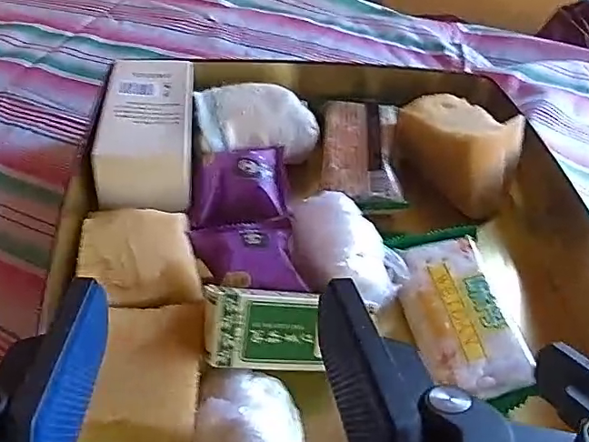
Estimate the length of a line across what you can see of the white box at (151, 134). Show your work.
Physical size ≈ 5.3 cm
Edge pixels: (95, 133), (191, 136)
Size in the image = √((191 - 95)² + (136 - 133)²) = 96 px
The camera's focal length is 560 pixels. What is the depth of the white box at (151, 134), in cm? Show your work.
Distance = focal length × physical size / size in the image = 560 × 5.3 / 96 = 30.9 cm
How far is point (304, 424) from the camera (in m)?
0.227
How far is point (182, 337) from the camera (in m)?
0.223
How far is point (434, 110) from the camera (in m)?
0.339
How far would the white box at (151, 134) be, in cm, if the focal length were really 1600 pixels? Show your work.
Distance = focal length × physical size / size in the image = 1600 × 5.3 / 96 = 88.3 cm
